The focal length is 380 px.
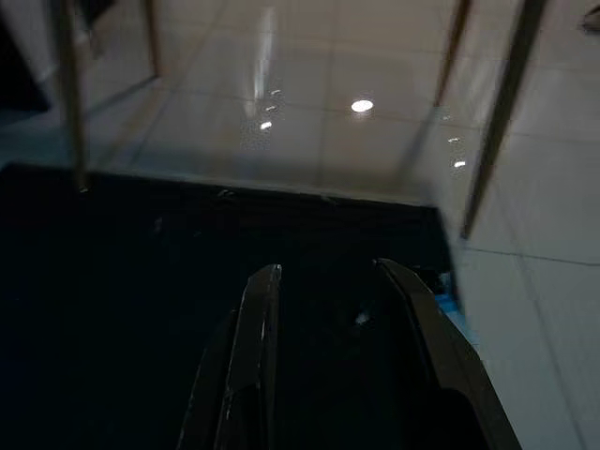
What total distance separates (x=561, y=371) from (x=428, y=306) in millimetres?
931

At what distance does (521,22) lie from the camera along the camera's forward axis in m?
0.712

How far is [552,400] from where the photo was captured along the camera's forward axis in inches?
29.82

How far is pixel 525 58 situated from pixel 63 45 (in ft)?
3.016

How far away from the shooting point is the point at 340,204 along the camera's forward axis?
1.036 m

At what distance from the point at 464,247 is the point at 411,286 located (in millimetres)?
987

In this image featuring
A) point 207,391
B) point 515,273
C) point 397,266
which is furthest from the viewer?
point 515,273

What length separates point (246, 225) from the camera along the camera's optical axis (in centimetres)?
96.3

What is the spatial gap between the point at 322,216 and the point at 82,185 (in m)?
0.634

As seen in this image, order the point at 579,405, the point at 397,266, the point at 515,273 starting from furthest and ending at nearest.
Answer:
the point at 515,273 → the point at 579,405 → the point at 397,266

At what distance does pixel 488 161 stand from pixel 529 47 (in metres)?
0.253

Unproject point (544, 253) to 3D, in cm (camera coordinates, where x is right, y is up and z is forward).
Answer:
(63.5, -9.1, 99.8)

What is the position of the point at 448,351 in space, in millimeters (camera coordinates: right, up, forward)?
(28, -25, 72)

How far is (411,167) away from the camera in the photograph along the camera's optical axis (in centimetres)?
116.8

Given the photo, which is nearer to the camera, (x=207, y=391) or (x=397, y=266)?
(x=207, y=391)

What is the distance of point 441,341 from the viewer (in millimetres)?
74

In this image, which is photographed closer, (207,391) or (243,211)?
(207,391)

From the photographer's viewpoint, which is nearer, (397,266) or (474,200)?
(397,266)

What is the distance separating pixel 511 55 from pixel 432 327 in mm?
861

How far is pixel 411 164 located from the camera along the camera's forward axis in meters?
1.178

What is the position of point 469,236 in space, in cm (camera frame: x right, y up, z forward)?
(44.5, -4.7, 101.2)

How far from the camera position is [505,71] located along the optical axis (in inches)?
31.00

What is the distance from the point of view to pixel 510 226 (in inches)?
41.41
